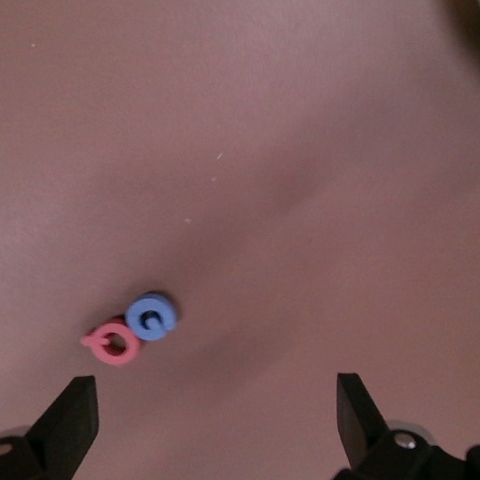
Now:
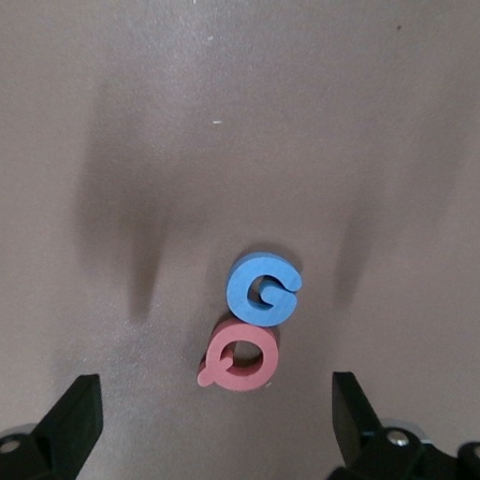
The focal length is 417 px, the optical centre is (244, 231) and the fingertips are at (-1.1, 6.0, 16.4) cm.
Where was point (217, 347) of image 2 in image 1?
[104, 330]
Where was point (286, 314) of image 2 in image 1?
[154, 337]
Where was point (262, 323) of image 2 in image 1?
[137, 334]
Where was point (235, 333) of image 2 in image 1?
[119, 329]
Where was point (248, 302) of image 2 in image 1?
[138, 319]
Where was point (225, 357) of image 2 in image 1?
[106, 338]
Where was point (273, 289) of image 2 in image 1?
[155, 321]
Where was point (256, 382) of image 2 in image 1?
[112, 362]
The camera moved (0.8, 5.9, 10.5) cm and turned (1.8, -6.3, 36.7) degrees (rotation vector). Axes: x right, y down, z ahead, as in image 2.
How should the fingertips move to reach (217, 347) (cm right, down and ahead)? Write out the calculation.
In image 1: (104, 330)
Lens distortion: small
Corrected for the turn = (104, 330) rotated by (-1.8, 6.3, -36.7) degrees = (238, 391)
Parallax in y = 391 − 347 = 44 px
Pixels from centre = 391 − 231 = 160 px
Depth = (focal length × move down − pixels from centre × move ahead) ÷ parallax = (417 × 5.9 − 160 × 10.5) ÷ 44 = (2460.3 − 1680) ÷ 44 = 780.3 ÷ 44 = 17.7 cm
Right of the camera = (x − centre x) × depth ÷ focal length = (217 − 244) × 17.7 ÷ 417 = -1.1 cm
Down from the camera = (y − centre y) × depth ÷ focal length = (347 − 231) × 17.7 ÷ 417 = 4.9 cm
From the fingertips = (right, down, depth) − fingertips = (-1.1, 4.9, 17.7) − (-1.1, 6.0, 16.4) = (0.0, -1.1, 1.3) cm
Would the fingertips close on that exact spot? maybe
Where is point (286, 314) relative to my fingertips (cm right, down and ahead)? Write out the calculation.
In image 1: (154, 337)
Lens distortion: small
Corrected for the turn = (154, 337) rotated by (-1.8, 6.3, -36.7) degrees = (282, 368)
Parallax in y = 368 − 314 = 54 px
Pixels from centre = 368 − 231 = 137 px
Depth = (focal length × move down − pixels from centre × move ahead) ÷ parallax = (417 × 5.9 − 137 × 10.5) ÷ 54 = (2460.3 − 1438.5) ÷ 54 = 1021.8 ÷ 54 = 18.9 cm
Right of the camera = (x − centre x) × depth ÷ focal length = (286 − 244) × 18.9 ÷ 417 = 1.9 cm
Down from the camera = (y − centre y) × depth ÷ focal length = (314 − 231) × 18.9 ÷ 417 = 3.8 cm
From the fingertips = (right, down, depth) − fingertips = (1.9, 3.8, 18.9) − (-1.1, 6.0, 16.4) = (3.0, -2.2, 2.5) cm
Would the fingertips close on that exact spot? no
